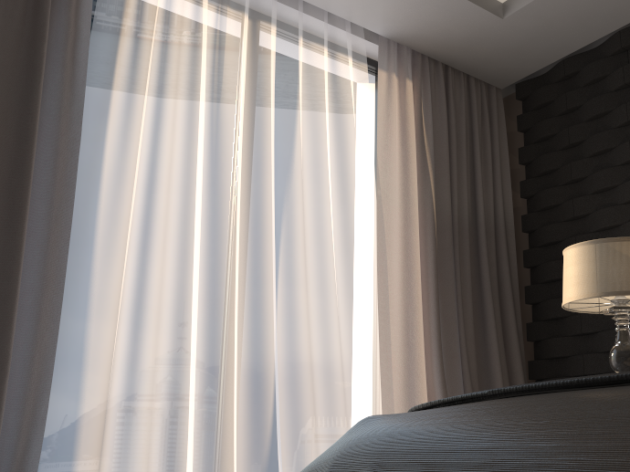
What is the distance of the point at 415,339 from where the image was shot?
3.79m

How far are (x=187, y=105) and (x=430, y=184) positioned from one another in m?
1.32

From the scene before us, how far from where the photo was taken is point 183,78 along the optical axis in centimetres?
337

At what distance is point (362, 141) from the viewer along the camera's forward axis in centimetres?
395

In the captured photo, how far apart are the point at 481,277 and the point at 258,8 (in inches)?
68.8

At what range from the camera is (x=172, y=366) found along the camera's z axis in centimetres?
312

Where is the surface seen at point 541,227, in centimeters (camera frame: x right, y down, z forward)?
(121, -4, 420)

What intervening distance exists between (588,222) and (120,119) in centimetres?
228

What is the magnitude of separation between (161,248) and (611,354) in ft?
5.81

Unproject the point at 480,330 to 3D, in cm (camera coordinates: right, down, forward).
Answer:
(86, 49, 413)

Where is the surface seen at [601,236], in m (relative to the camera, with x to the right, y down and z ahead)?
(1.42, 0.01, 3.85)

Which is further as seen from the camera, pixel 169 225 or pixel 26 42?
pixel 169 225

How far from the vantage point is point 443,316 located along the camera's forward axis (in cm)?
396

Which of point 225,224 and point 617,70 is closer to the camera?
point 225,224

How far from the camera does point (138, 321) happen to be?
308 cm

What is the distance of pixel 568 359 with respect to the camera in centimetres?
394

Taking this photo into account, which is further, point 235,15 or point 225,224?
point 235,15

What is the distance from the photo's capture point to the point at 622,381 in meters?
1.31

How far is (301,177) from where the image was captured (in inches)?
143

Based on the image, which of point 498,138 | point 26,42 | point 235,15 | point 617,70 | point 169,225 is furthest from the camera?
point 498,138

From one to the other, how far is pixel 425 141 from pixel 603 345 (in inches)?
53.4

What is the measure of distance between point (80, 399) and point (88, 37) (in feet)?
4.27

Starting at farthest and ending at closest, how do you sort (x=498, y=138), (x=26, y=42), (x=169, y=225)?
(x=498, y=138), (x=169, y=225), (x=26, y=42)
